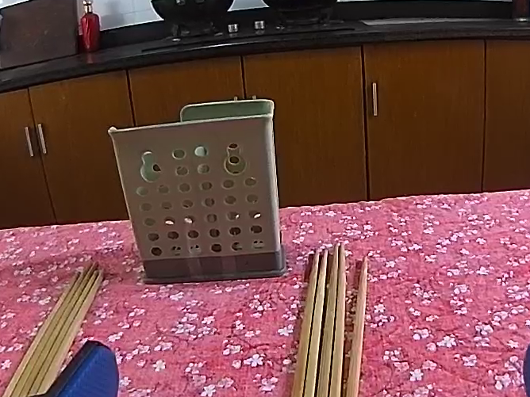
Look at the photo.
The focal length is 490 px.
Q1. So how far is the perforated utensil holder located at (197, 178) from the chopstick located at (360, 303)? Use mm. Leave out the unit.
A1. 161

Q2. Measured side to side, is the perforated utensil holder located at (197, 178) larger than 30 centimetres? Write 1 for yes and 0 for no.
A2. 0

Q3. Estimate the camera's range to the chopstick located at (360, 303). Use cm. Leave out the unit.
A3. 36.7

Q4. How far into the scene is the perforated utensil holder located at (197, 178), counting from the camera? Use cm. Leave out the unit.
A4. 38.2

